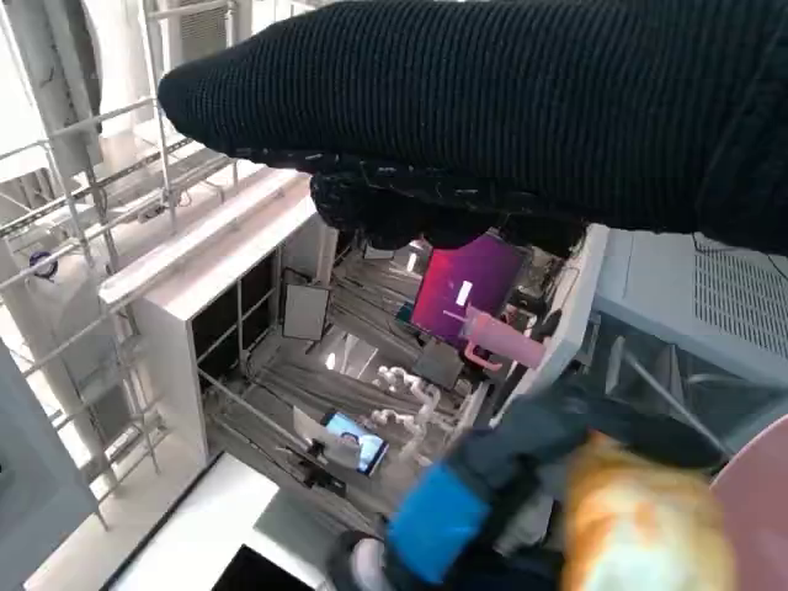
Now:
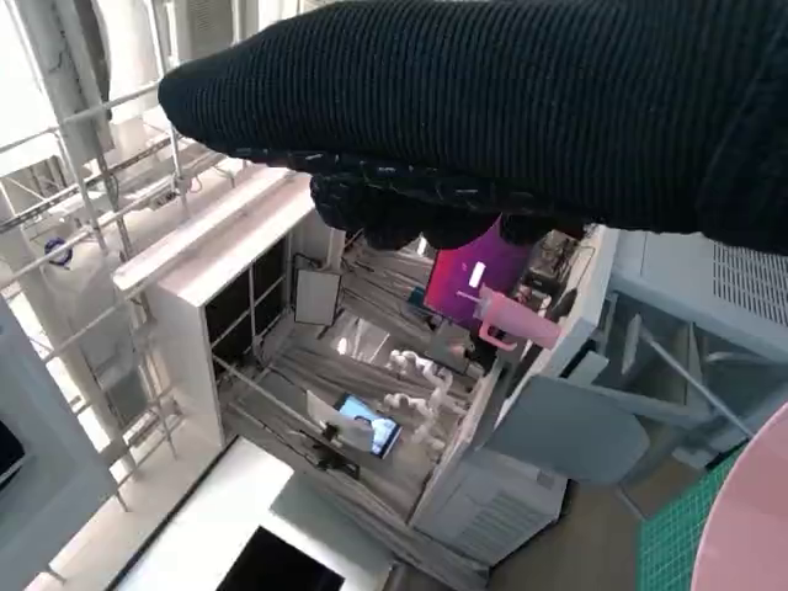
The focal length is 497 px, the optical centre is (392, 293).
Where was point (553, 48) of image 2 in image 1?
on the gripper
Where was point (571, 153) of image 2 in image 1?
on the gripper
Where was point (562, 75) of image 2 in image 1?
on the gripper
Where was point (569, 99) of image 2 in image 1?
on the gripper
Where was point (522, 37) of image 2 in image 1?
on the gripper
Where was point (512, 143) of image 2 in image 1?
on the gripper
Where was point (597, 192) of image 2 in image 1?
on the gripper
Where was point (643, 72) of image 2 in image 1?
on the gripper
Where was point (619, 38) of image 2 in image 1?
on the gripper
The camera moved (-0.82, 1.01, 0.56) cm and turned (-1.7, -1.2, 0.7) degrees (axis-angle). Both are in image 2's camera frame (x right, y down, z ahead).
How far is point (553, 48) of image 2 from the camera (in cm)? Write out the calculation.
Same point in image 1: it moves with the camera, so can't triangulate
Depth by eye ≈ 6.2 cm
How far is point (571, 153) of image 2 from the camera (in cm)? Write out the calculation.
Same point in image 1: it moves with the camera, so can't triangulate
Depth by eye ≈ 6.4 cm
